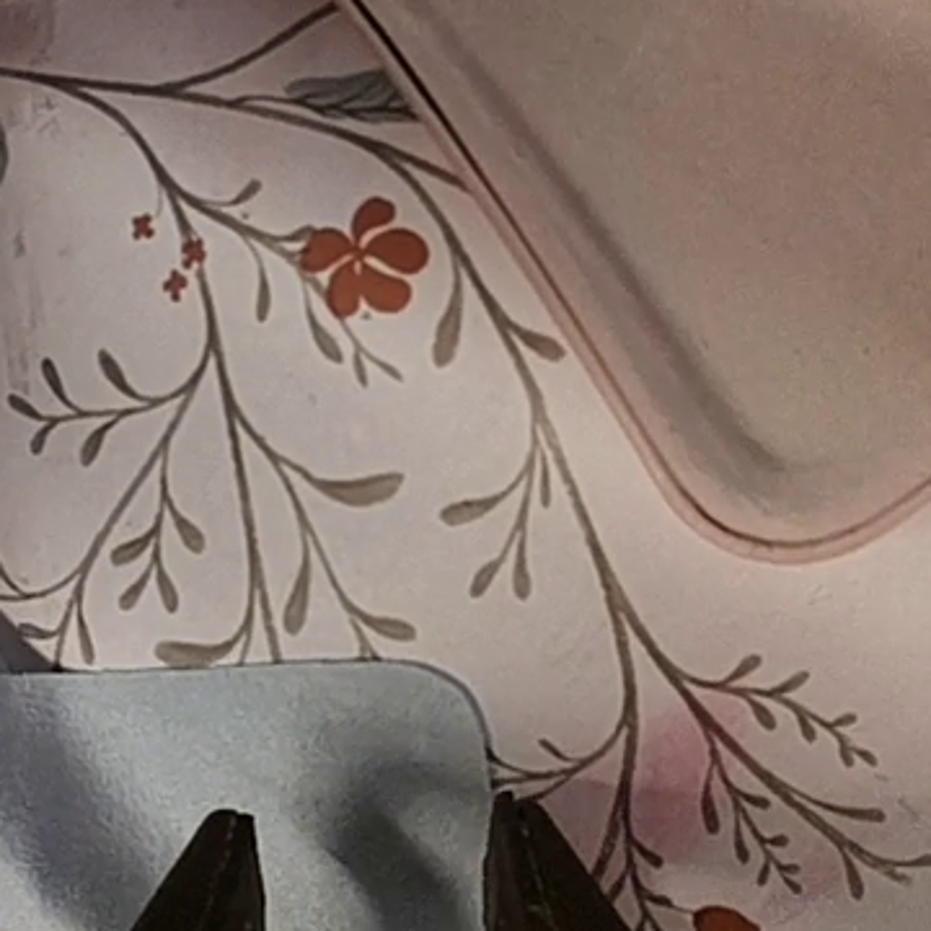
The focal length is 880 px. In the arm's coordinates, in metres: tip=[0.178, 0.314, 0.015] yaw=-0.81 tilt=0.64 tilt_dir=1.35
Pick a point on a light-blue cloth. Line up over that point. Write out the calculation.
Light-blue cloth: pixel (32, 800)
Going straight down, the gripper lands at: (396, 821)
Gap right in the picture ≈ -0.058 m
Gap up in the picture ≈ -0.007 m, ignoring height (the point only appears above the landing spot because of the viewpoint)
Picture right, in the arm's axes = (cos(yaw), sin(yaw)) = (cos(-0.81), sin(-0.81)) = (0.689, -0.724)
Picture up, in the arm's axes = (-sin(yaw), cos(yaw)) = (0.724, 0.689)
Move = gap right × picture right + gap up × picture up = -0.058 × (0.689, -0.724) + (-0.007) × (0.724, 0.689) = (-0.045, 0.037) m
Goal = tip + move = (0.178, 0.314) + (-0.045, 0.037) = (0.133, 0.351) m
Length of the move = √((-0.045)² + 0.037²) = 0.058 m
Lined up before moving (within 0.02 m)? 0.058 ≥ 0.02, so no
